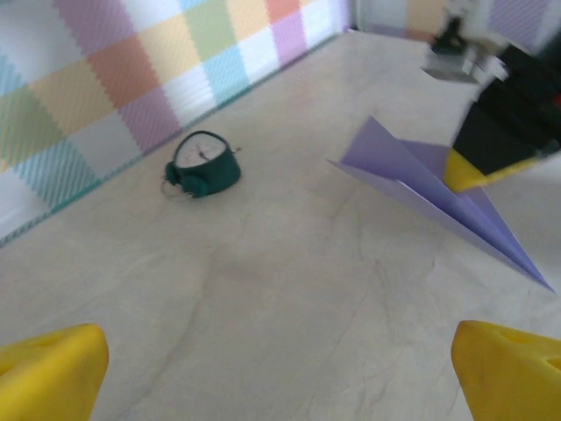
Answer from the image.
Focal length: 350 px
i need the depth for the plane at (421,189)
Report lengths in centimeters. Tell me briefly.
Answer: About 28.1 cm from the camera.
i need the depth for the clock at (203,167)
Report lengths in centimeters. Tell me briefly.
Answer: About 44.9 cm from the camera.
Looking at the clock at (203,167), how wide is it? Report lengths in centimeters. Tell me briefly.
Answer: Something like 9.5 cm.
